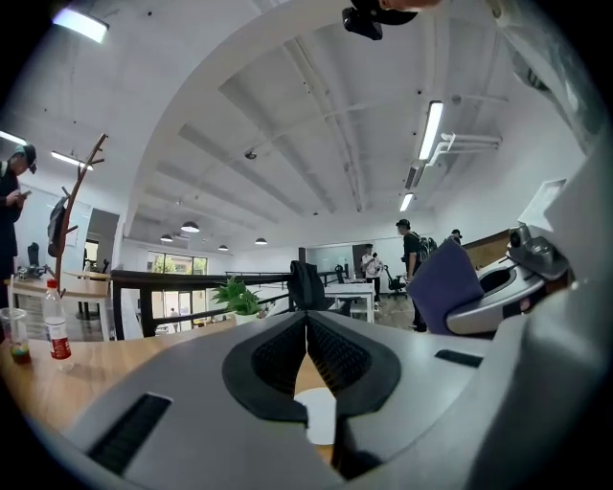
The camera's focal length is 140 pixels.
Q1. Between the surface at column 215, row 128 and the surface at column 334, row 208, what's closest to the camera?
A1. surface at column 215, row 128

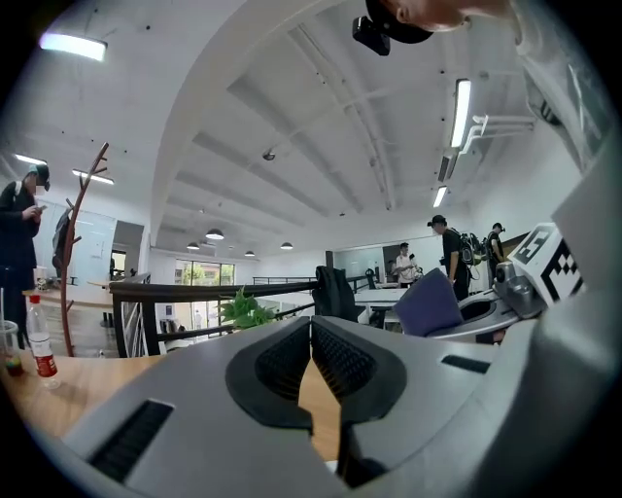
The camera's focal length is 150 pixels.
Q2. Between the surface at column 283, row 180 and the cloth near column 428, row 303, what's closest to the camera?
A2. cloth near column 428, row 303

